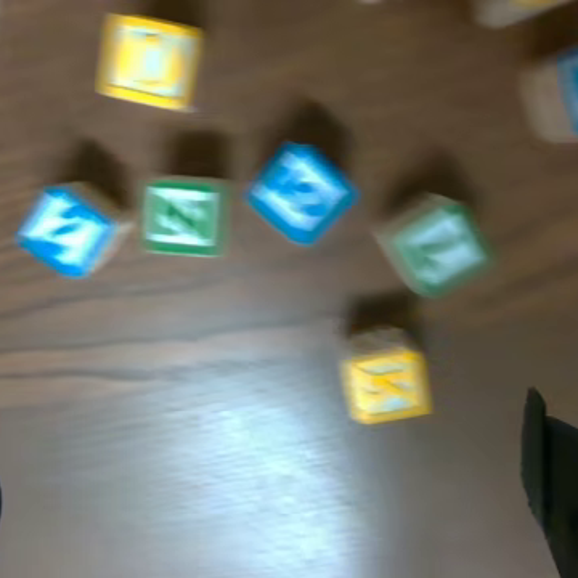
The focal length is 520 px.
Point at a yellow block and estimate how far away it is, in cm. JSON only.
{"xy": [386, 376], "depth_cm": 22.3}
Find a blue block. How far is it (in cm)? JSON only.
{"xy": [301, 195], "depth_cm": 20.5}
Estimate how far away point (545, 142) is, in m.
0.223
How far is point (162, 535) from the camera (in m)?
0.289
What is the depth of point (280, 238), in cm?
24.2
